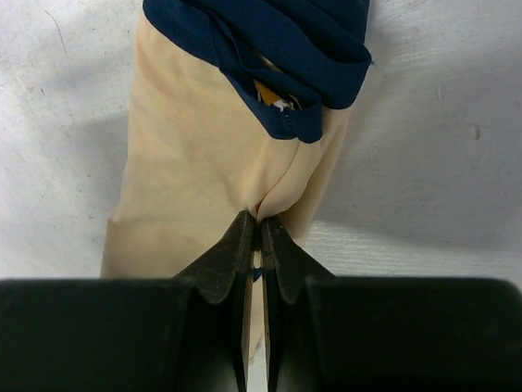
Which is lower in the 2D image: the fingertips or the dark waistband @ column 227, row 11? the fingertips
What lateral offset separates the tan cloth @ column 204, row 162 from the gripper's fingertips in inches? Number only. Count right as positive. -0.8
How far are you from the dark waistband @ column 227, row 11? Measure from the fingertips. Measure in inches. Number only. 3.0
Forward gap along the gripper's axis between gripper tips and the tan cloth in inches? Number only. 0.7
